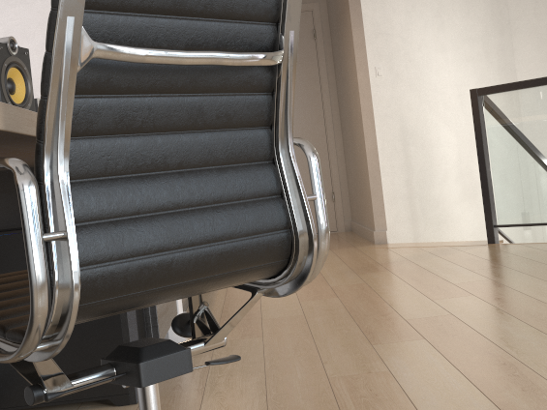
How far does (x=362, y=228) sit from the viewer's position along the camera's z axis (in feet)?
23.1

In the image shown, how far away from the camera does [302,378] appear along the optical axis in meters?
2.54

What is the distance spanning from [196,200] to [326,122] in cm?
662

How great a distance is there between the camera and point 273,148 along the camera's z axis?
1.45m

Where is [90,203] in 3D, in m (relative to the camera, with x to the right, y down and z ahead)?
(-0.25, 0.00, 1.18)

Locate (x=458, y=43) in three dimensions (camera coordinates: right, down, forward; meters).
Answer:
(1.56, -1.36, 7.20)

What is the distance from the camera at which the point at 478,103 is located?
5.47 meters

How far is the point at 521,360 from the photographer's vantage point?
8.10 ft

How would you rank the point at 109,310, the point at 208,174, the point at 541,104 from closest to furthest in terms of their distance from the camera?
the point at 109,310
the point at 208,174
the point at 541,104

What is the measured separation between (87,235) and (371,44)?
5.38m

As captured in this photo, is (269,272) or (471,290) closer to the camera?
(269,272)

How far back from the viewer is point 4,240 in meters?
2.43

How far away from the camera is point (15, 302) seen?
134 centimetres

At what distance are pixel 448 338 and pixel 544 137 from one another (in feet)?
8.96

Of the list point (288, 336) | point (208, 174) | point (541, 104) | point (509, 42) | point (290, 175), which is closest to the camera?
point (208, 174)

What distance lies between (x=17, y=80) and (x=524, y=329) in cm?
181

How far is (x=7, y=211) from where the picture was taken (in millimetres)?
2654

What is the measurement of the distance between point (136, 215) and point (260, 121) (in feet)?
0.98

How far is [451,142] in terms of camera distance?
702 centimetres

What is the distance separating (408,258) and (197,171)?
4.04 meters

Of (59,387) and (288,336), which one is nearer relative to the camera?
(59,387)

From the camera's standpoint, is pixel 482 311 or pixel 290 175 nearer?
pixel 290 175

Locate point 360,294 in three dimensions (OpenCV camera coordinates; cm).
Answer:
(41, 41, 403)
